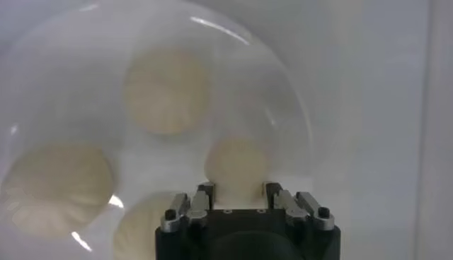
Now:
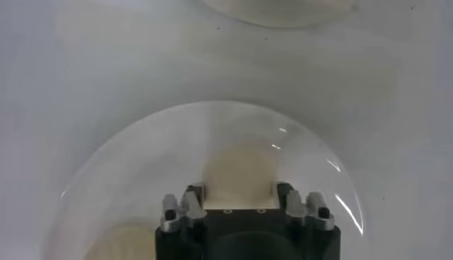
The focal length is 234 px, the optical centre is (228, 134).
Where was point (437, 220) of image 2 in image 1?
[382, 112]
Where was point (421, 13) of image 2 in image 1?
out of view
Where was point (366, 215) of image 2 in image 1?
[313, 111]
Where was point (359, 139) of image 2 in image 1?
[297, 34]
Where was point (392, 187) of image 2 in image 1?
[336, 82]
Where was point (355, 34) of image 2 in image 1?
out of view
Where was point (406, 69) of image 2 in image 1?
out of view
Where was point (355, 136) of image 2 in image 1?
[292, 31]
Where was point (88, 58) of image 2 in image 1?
out of view
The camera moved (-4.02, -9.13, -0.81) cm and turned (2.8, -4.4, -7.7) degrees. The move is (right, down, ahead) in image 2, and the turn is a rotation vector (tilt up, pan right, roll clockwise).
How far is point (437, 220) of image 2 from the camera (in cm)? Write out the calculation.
Match in image 1: (382, 112)
Lens distortion: small
Corrected for the turn = (382, 112) rotated by (-2.8, 4.4, 7.7) degrees = (410, 146)
Shift in y = 146 - 220 = -74 px
Pixels from centre = 146 - 134 = 12 px
Depth = (focal length · move down - pixels from centre · move ahead) / shift = (234 · (-9.13) - 12 · (-0.81)) / (-74) = (-2136.42 - (-9.72)) / (-74) = -2126.7 / (-74) = 28.7 cm
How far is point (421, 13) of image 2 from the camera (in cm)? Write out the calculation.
Match in image 1: out of view, so can't triangulate
Depth by eye ≈ 27.0 cm
